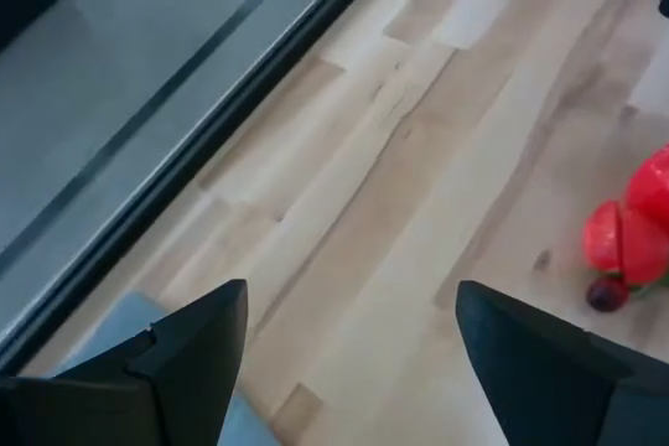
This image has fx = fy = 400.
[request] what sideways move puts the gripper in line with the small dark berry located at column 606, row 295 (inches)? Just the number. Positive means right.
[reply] 6.5
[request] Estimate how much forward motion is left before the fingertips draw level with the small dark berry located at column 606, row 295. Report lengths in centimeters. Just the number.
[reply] 11.7
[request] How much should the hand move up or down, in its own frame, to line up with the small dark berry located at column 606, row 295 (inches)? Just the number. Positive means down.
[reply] 2.6
